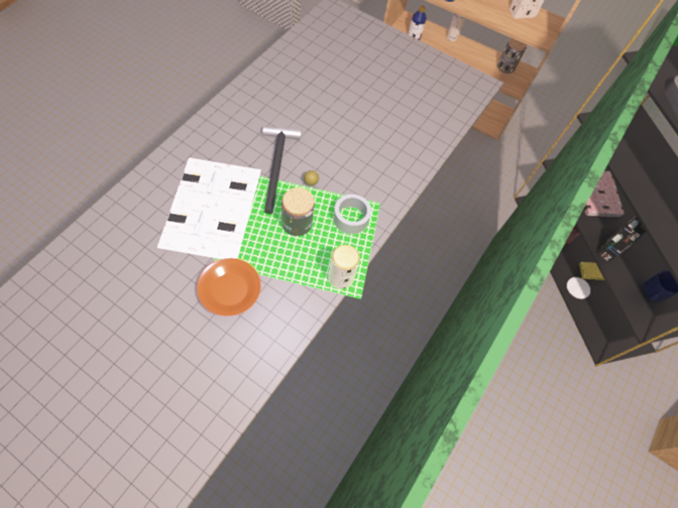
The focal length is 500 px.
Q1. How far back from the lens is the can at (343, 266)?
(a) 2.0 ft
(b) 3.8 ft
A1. (b)

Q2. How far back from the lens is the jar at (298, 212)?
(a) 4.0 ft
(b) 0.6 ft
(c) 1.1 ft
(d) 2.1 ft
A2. (a)

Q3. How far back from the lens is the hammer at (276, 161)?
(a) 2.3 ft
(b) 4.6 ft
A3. (b)

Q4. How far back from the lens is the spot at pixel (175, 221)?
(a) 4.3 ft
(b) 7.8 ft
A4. (a)

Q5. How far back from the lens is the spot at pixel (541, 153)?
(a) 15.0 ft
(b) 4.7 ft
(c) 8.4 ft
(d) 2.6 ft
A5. (c)

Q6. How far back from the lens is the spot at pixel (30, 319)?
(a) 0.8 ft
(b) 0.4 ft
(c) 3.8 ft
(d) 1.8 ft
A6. (c)

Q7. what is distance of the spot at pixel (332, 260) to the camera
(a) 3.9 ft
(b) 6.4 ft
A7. (a)

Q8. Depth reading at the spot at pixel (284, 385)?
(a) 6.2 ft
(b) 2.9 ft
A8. (a)

